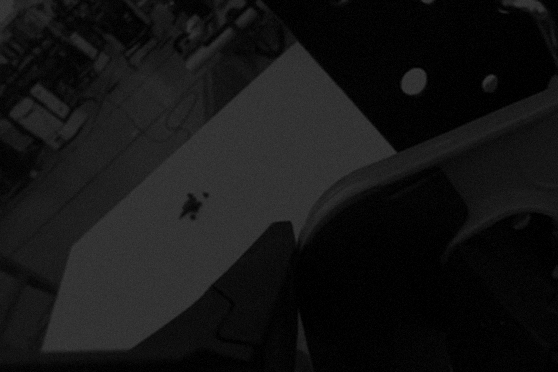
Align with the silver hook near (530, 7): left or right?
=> Relative to the end effector, the silver hook near (530, 7) falls on the right.
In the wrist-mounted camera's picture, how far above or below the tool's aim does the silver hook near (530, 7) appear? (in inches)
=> Viewed through the wrist-mounted camera, the silver hook near (530, 7) is displaced vertically from the gripper's boresight by 2.0 inches up.
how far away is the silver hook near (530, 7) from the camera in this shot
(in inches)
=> Looking through the camera, the silver hook near (530, 7) is about 4.0 inches away.
